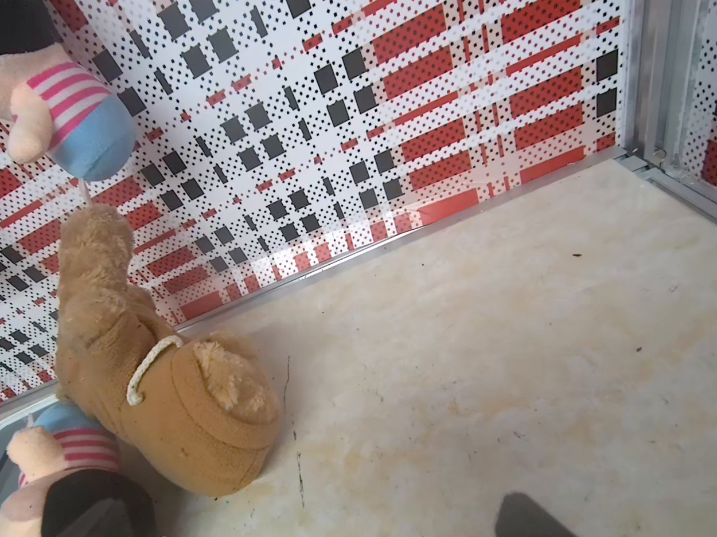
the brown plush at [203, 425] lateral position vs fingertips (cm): 7.3 left
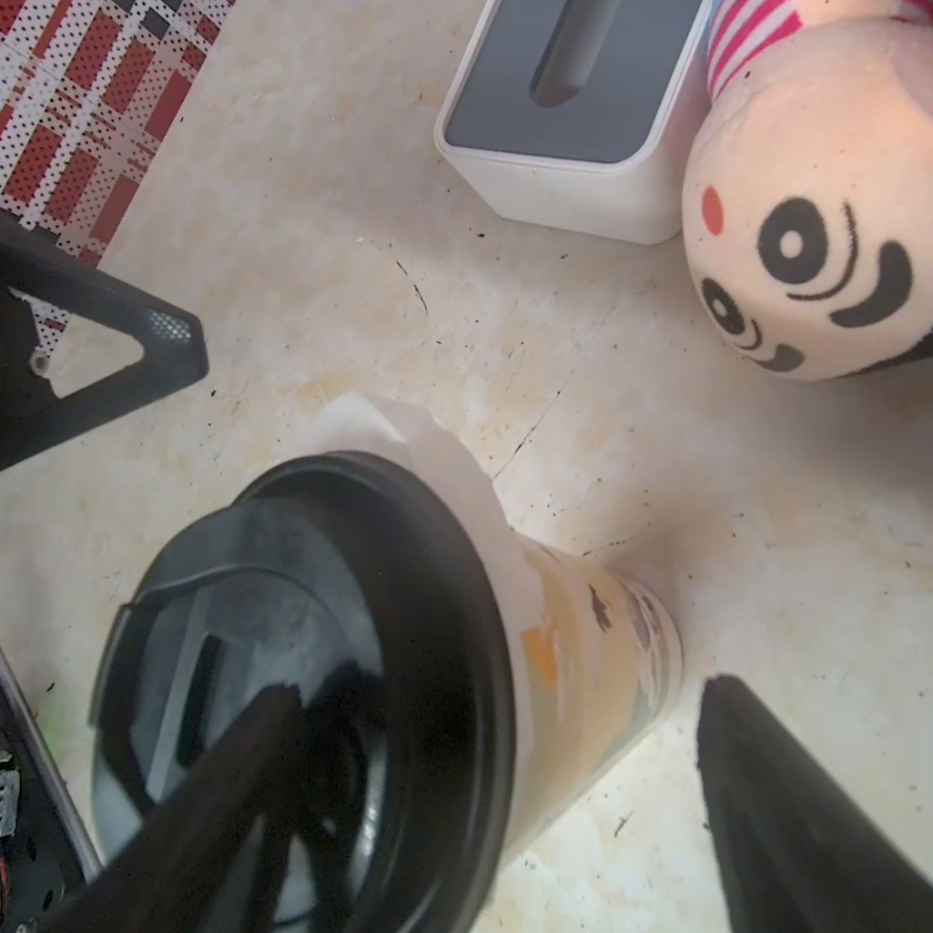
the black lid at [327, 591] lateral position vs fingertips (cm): 2.8 left
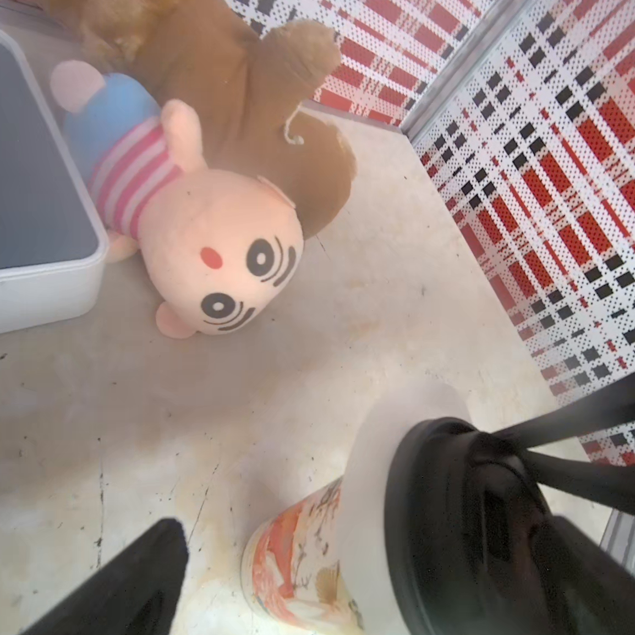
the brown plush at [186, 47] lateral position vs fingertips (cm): 12.2 left
